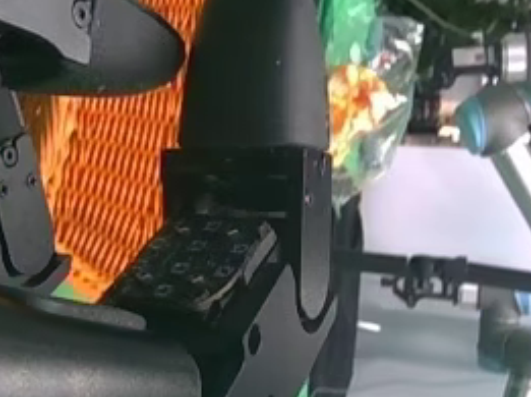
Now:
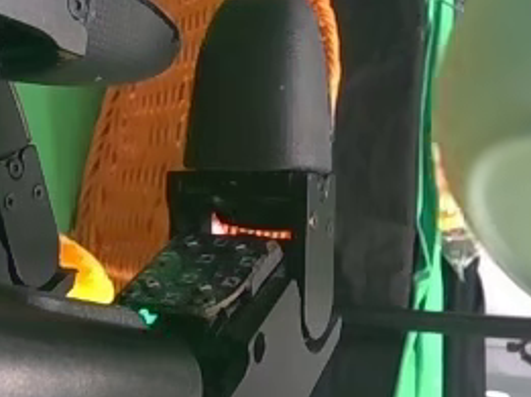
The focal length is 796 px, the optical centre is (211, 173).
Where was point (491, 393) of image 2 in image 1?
[363, 324]
